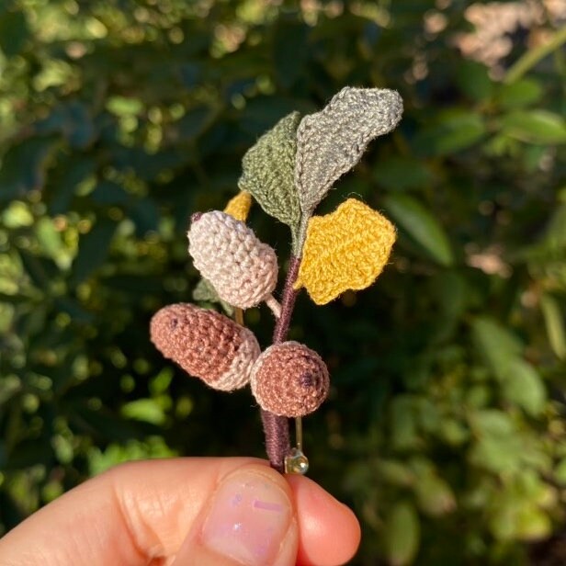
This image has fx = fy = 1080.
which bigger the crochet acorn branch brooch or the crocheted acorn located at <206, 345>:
the crochet acorn branch brooch
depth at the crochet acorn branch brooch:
6.6 inches
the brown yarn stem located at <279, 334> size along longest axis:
1.4 inches
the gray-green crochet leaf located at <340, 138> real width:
0.4 inches
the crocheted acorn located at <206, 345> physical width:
0.4 inches
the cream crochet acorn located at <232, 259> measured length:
0.7 inches
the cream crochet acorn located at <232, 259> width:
0.4 inches
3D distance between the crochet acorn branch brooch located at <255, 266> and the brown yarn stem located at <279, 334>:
0.5 inches
